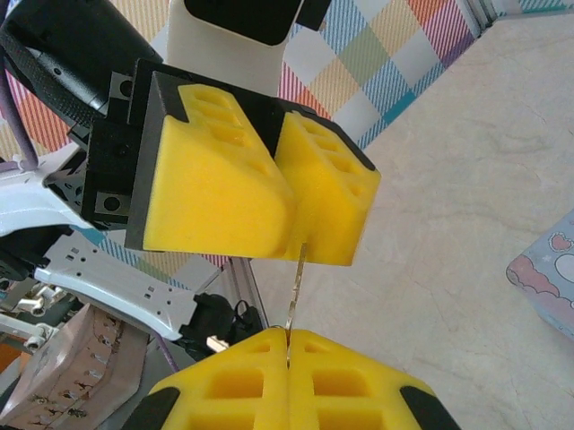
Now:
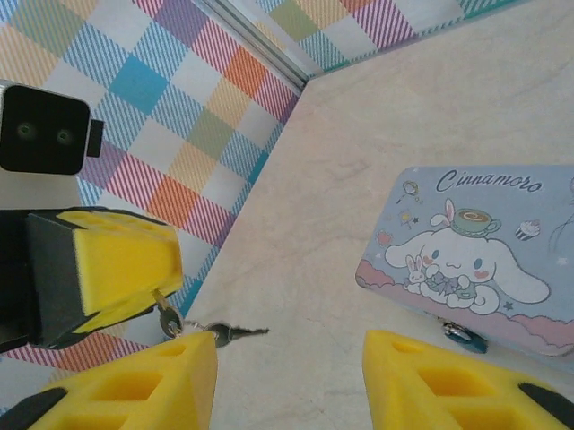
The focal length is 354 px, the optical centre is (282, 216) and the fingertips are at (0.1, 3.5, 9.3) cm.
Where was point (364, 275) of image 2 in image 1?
[520, 272]
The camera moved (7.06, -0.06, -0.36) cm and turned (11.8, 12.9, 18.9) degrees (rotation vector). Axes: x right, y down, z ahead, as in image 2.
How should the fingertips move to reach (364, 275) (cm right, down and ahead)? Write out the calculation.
Match in image 1: (520, 272)
Lens distortion: small
With the camera's turn undone = (520, 272) rotated by (-11.8, -12.9, -18.9) degrees = (440, 275)
Shift in x = 440 - 364 = 76 px
Pixels from centre = 440 - 282 = 158 px
Depth = (focal length · move right - pixels from centre · move ahead) / shift = (354 · 7.06 - 158 · (-0.36)) / 76 = (2499.24 - (-56.88)) / 76 = 2556.12 / 76 = 33.6 cm
Right of the camera = (x - centre x) · depth / focal length = (364 - 282) · 33.6 / 354 = 7.8 cm
Down from the camera = (y - centre y) · depth / focal length = (275 - 216) · 33.6 / 354 = 5.6 cm
From the fingertips = (right, down, depth) - fingertips = (7.8, 5.6, 33.6) - (0.1, 3.5, 9.3) = (7.7, 2.1, 24.3) cm
Between the fingers? no
